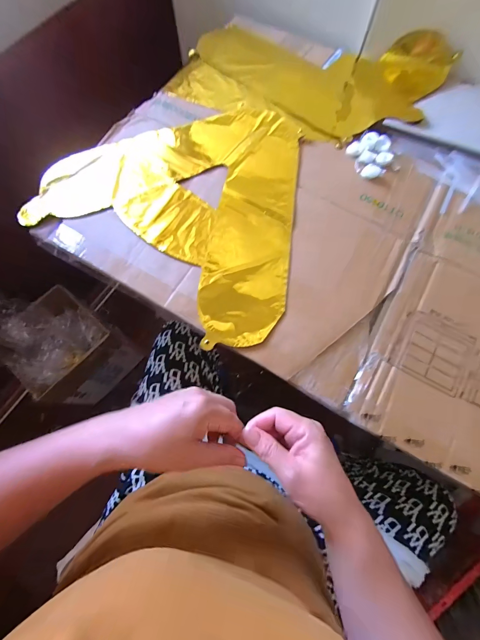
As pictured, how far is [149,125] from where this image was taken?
460mm

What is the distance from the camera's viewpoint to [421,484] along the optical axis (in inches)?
20.58

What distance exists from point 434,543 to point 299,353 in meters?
0.430

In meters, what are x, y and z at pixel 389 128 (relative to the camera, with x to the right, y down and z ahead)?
(0.231, -0.296, 0.446)

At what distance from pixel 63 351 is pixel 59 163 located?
57.5 cm

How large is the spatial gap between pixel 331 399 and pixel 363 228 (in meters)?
0.235

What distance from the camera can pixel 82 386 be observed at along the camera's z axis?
89.9cm

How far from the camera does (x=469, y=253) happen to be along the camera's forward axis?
1.261 ft

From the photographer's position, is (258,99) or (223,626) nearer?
(223,626)

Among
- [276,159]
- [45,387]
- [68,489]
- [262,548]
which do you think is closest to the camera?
[68,489]

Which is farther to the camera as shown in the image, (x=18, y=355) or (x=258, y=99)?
(x=18, y=355)

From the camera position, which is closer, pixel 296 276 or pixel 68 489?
pixel 68 489

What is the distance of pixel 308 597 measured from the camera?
280 mm

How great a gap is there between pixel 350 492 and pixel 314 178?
40.1cm

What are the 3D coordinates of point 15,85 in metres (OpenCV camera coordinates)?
(-0.445, -0.464, 0.571)

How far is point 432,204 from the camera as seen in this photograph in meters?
0.415

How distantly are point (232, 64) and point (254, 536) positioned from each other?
732 mm

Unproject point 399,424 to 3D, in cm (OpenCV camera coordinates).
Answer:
(17.9, 11.8, 32.4)

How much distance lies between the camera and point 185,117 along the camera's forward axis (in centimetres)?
46.8

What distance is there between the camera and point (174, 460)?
9.85 inches

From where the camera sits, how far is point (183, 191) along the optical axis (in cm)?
42.1

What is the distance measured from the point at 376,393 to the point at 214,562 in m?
0.235

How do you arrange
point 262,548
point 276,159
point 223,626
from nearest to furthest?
point 223,626 < point 262,548 < point 276,159
